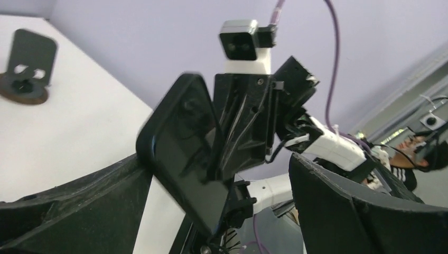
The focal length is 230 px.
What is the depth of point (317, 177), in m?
0.10
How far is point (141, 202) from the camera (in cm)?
13.0
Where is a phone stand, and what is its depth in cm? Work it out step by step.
Pixel: (25, 78)
Edges: (21, 103), (33, 32)
Size in pixels = sqrt((33 - 21)**2 + (103 - 32)**2) = 72 px
Real size ~ 14.5 cm
Distance from the camera = focal length * real size / size in pixels = 230 * 14.5 / 72 = 46.3 cm
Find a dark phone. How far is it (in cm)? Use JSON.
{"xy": [181, 140], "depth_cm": 15.2}
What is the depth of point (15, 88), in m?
0.47
